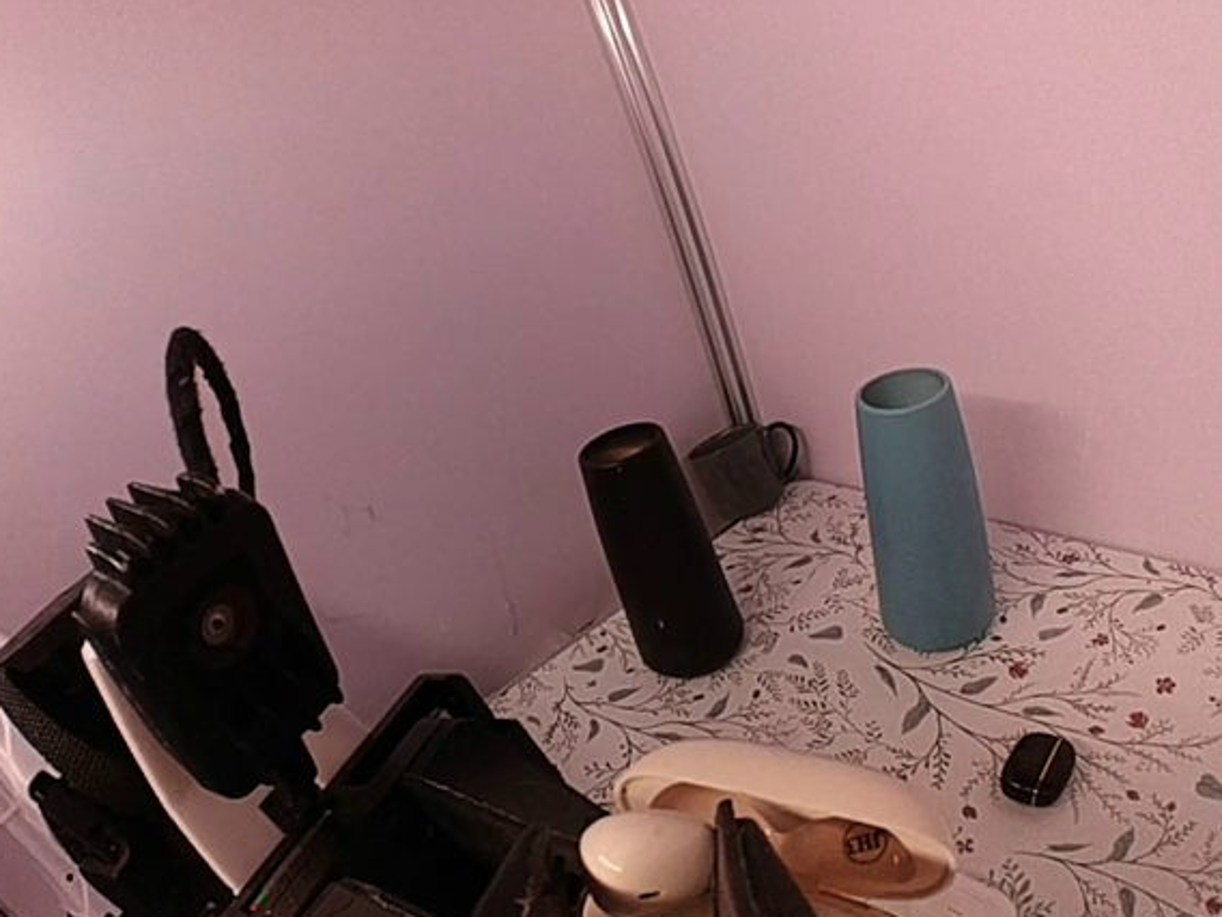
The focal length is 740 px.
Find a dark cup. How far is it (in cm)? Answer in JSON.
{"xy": [743, 470], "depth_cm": 82.6}
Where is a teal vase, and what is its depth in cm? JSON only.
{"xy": [930, 539], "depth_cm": 49.6}
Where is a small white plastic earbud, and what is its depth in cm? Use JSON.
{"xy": [648, 857], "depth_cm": 8.5}
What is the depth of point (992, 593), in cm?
53.8
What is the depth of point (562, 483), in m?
0.778
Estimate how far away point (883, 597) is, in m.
0.557
